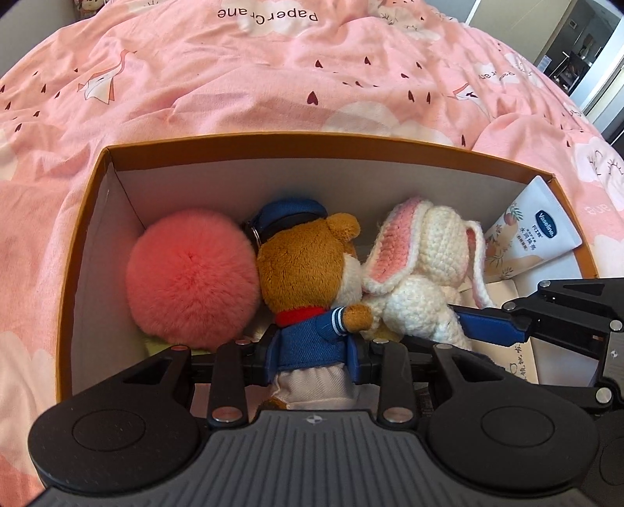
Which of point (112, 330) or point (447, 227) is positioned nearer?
point (112, 330)

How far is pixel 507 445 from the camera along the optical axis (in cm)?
4.0

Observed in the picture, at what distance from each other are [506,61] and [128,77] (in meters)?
0.94

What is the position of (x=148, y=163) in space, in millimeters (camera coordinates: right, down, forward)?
(-74, -43, 110)

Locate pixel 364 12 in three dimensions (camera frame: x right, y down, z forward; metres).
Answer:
(0.103, -0.506, 0.426)

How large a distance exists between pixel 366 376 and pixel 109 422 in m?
0.09

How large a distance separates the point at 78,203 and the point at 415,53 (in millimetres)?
529

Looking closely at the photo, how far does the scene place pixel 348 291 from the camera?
142mm

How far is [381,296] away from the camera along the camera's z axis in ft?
0.50

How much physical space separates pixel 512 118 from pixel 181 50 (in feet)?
1.59

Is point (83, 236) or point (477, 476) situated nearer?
point (477, 476)

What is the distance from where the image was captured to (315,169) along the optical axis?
0.14 m

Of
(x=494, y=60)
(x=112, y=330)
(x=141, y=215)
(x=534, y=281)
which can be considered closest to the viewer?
(x=112, y=330)

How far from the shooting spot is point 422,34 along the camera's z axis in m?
0.51

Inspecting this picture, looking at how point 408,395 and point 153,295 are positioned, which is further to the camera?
point 153,295

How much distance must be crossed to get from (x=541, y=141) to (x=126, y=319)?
1.697 feet

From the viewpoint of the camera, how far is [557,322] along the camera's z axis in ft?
0.33

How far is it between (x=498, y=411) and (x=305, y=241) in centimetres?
11.5

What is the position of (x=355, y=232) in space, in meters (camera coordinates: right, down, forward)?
(0.022, -0.015, 0.151)

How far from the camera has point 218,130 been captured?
0.22 meters

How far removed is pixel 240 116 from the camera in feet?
0.72

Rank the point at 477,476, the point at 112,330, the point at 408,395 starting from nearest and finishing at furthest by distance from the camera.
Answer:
the point at 477,476 → the point at 408,395 → the point at 112,330

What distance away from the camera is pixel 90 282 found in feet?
0.30
